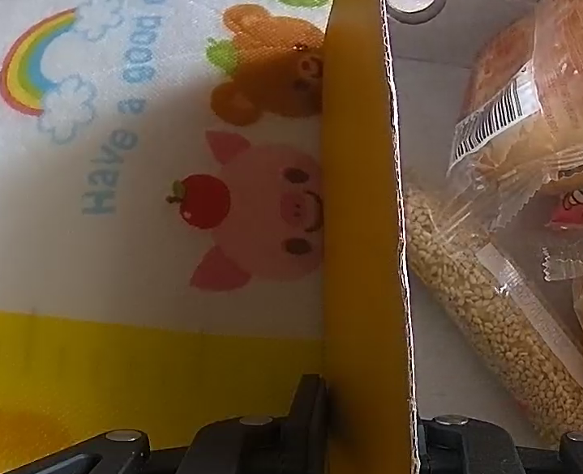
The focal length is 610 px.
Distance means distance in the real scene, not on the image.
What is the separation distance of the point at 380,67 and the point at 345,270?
0.159ft

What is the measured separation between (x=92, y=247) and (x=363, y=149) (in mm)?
90

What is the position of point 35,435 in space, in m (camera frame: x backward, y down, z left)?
(-0.149, 0.054, 0.071)

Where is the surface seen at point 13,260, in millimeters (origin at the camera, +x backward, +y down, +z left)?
(-171, 7, 85)

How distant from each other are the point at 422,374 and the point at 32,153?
143 millimetres

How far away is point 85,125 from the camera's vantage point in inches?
7.68

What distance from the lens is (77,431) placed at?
0.496 ft

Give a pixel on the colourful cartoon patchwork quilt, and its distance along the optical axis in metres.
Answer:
(19, 79), 0.201 metres

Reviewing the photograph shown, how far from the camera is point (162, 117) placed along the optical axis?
0.201 meters

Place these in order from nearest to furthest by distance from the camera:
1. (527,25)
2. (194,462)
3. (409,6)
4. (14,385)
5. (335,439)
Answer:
1. (194,462)
2. (335,439)
3. (14,385)
4. (527,25)
5. (409,6)

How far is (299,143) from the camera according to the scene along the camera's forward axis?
20.4 cm

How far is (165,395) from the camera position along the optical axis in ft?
0.525

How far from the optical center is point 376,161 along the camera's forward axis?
0.122 meters

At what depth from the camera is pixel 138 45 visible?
0.213 meters

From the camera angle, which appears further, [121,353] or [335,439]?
[121,353]

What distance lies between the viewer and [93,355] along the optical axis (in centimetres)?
16.2

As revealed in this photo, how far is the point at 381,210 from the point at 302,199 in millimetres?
81

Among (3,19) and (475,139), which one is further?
(3,19)
